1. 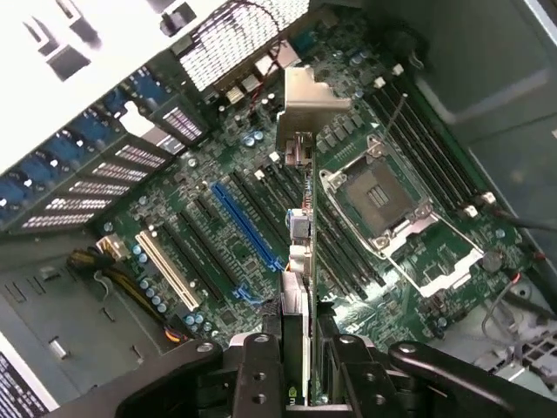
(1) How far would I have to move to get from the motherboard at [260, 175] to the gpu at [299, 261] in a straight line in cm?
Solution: 15.5 cm
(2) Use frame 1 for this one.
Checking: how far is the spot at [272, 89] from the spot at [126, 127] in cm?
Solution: 14.9 cm
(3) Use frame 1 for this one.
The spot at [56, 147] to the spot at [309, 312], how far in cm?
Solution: 17.2 cm
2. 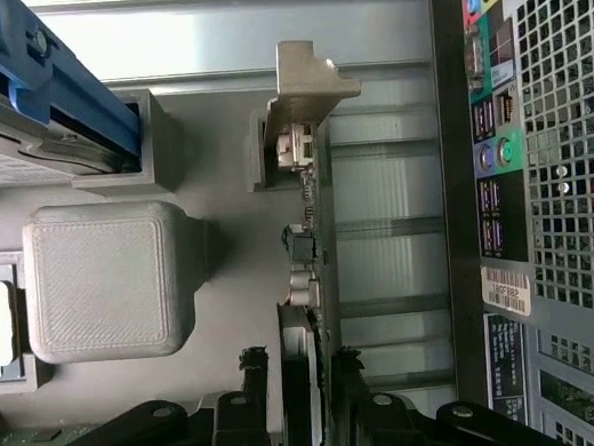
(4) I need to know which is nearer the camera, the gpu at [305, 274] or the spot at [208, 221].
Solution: the gpu at [305, 274]
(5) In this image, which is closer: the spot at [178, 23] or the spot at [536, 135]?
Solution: the spot at [536, 135]
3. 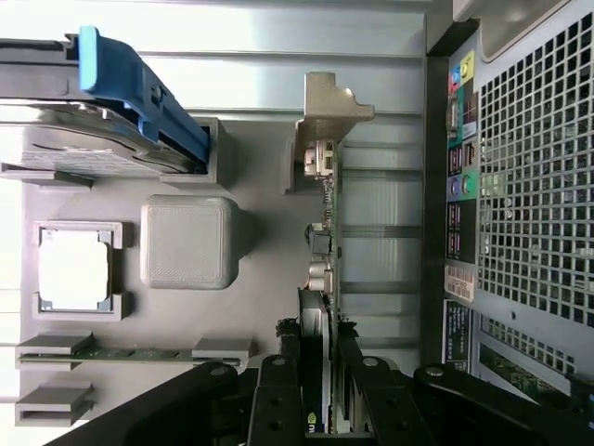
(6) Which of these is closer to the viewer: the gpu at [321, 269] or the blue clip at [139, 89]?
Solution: the blue clip
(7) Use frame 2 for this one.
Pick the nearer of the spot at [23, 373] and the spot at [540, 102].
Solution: the spot at [540, 102]
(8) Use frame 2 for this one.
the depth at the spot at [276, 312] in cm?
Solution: 22.0 cm
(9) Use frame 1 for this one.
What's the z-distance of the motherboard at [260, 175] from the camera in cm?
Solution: 30.0 cm
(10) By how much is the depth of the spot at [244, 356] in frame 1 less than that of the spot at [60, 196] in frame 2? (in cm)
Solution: 11.5 cm
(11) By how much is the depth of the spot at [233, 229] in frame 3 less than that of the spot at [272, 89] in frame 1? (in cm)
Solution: 20.3 cm
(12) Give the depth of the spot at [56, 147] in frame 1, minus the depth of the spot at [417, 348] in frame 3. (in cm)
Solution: -5.2 cm
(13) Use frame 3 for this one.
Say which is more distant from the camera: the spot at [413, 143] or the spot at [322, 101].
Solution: the spot at [413, 143]
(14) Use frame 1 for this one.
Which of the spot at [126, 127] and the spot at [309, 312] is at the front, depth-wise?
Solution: the spot at [309, 312]
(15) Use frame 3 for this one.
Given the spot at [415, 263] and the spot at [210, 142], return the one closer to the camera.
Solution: the spot at [210, 142]
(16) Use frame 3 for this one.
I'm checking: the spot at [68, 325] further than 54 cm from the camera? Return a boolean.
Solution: false
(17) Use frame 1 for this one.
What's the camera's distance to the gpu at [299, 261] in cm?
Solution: 15.7 cm
